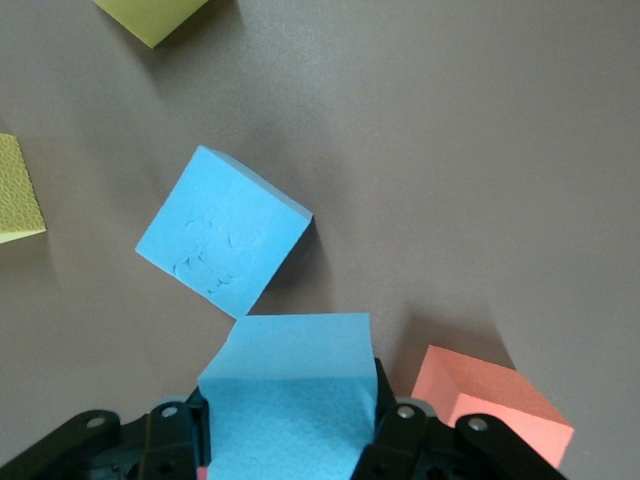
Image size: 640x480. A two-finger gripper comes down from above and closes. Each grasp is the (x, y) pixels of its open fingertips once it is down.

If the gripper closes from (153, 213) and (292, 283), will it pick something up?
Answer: Yes

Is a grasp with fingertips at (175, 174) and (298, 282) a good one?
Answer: Yes

